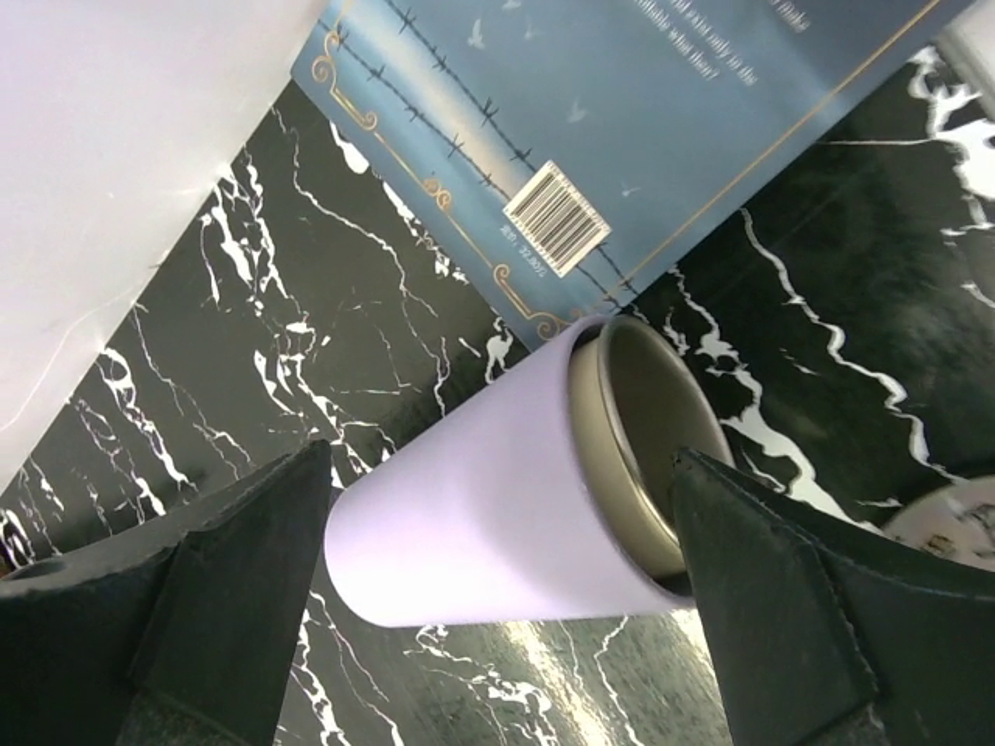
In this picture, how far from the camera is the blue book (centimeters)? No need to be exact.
It's 19 cm away.
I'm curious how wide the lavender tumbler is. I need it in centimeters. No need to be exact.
The lavender tumbler: about 7 cm.
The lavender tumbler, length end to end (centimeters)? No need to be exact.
Looks like 13 cm.
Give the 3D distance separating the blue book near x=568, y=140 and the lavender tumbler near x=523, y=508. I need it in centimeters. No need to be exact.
My estimate is 11 cm.
